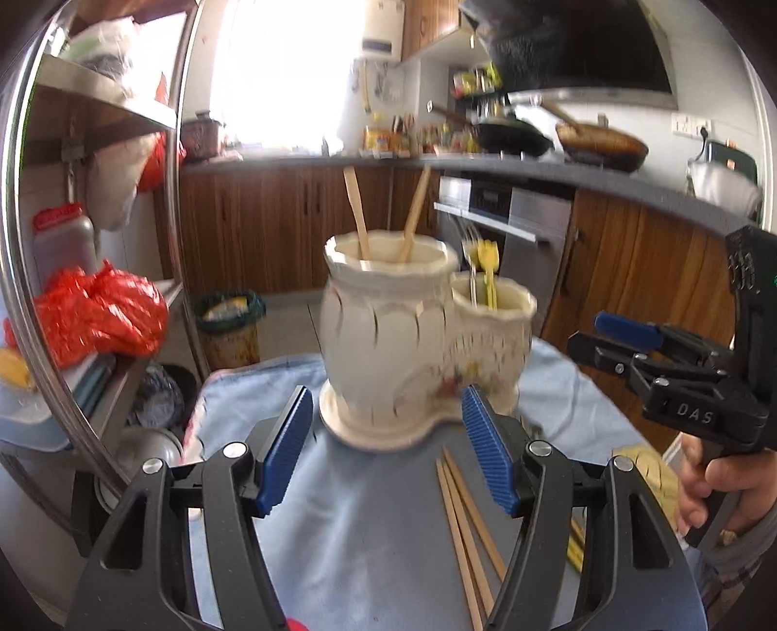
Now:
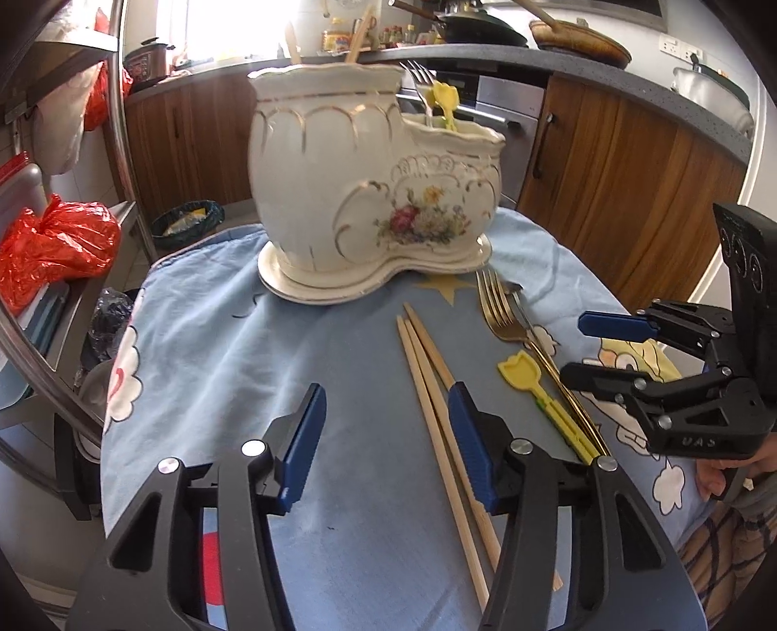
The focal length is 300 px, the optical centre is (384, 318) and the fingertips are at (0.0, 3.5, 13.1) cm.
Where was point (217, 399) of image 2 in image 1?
[288, 520]
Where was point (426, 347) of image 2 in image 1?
[459, 487]
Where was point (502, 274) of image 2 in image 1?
[527, 414]
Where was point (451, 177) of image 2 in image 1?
[490, 350]
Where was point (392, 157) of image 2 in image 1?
[444, 344]
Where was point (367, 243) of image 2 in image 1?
[418, 406]
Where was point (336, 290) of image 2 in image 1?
[388, 439]
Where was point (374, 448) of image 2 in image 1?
[412, 564]
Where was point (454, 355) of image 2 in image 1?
[481, 493]
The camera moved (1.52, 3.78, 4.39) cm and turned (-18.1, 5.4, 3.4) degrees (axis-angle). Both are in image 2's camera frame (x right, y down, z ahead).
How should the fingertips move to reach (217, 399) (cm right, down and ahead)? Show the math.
In image 1: (288, 520)
Lens distortion: too large to triangulate
Depth ≈ 13.3 cm
Right of the camera ≈ -8.6 cm
Down from the camera ≈ 4.1 cm
From the fingertips = (right, down, depth) − fingertips = (-8.6, 4.1, 13.3) − (0.0, 3.5, 13.1) = (-8.6, 0.6, 0.2) cm
Is that point where the fingertips would close? no
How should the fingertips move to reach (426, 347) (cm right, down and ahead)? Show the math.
In image 1: (459, 487)
Lens distortion: too large to triangulate
Depth ≈ 18.1 cm
Right of the camera = (x − centre x) × depth / focal length = (426 − 384) × 18.1 / 300 = 2.5 cm
Down from the camera = (y − centre y) × depth / focal length = (347 − 318) × 18.1 / 300 = 1.7 cm
From the fingertips = (right, down, depth) − fingertips = (2.5, 1.7, 18.1) − (0.0, 3.5, 13.1) = (2.5, -1.8, 5.0) cm
Is that point where the fingertips would close? no
